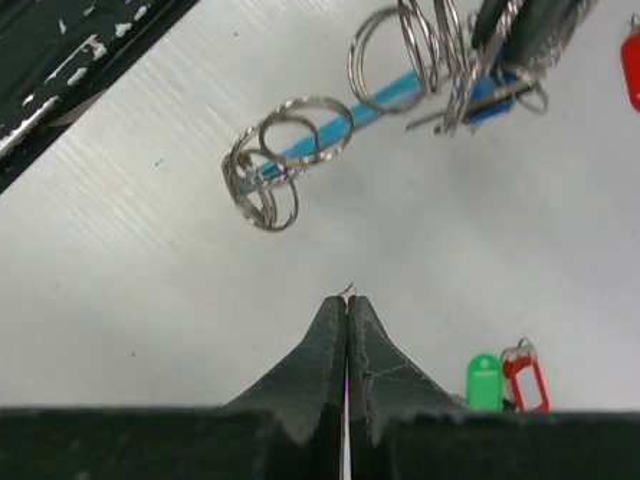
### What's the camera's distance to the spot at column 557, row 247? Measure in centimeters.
34.3

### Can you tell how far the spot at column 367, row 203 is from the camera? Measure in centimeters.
32.4

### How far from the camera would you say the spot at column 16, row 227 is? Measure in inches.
11.9

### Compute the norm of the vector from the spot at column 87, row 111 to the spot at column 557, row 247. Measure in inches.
11.1

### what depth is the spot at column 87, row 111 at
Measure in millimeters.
300

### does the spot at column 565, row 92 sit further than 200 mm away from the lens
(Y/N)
Y

